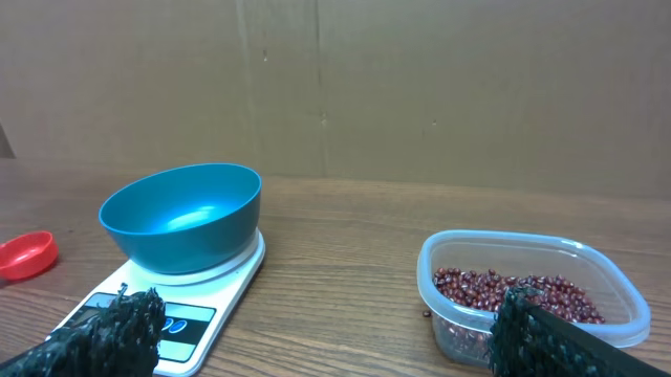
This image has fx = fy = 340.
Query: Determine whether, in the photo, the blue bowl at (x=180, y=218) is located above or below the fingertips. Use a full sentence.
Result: In the photo, the blue bowl at (x=180, y=218) is above the fingertips.
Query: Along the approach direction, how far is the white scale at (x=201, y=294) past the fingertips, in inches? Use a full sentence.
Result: Depth-wise, along the approach, the white scale at (x=201, y=294) lies in front of the fingers by 7.5 inches.
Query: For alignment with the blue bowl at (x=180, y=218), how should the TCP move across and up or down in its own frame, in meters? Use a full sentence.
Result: To line the gripper up with the blue bowl at (x=180, y=218) in its own frame, it should move 0.198 meters to the left and 0.148 meters down.
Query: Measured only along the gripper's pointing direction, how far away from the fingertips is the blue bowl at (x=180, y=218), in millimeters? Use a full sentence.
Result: To be level with the blue bowl at (x=180, y=218), the gripper must still advance 309 millimeters.
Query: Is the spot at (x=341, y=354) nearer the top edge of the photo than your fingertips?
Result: No.
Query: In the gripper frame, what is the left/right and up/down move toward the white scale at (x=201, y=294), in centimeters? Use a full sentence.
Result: The alignment correction needed for the white scale at (x=201, y=294) in the end effector's frame is 13.2 centimeters to the left and 16.9 centimeters down.
